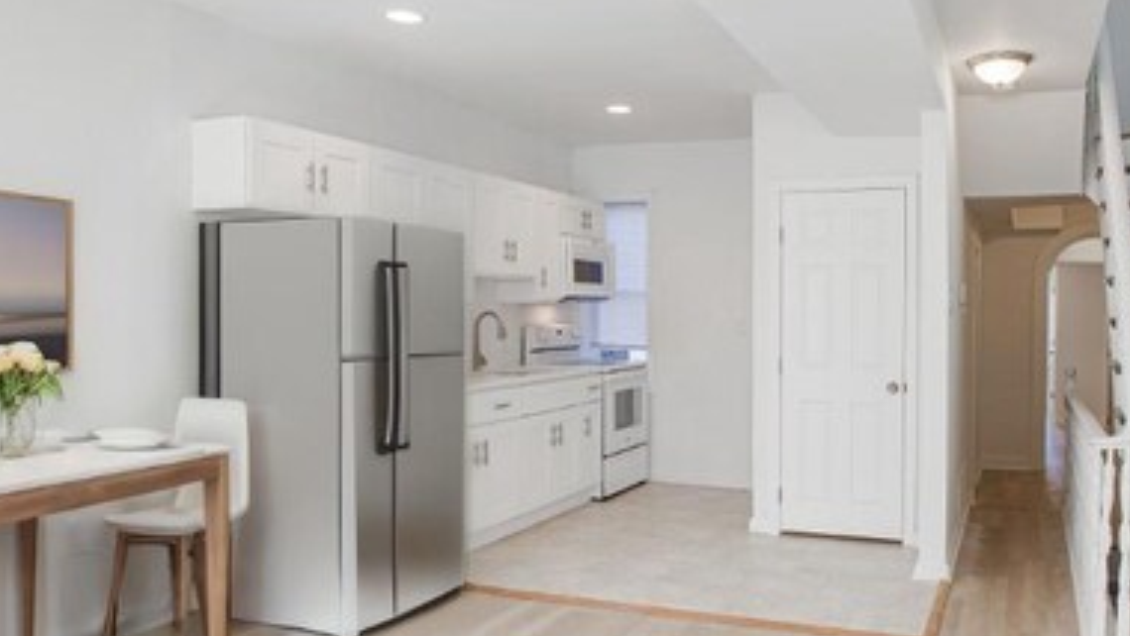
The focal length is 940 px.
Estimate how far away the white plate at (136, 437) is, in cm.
323.0
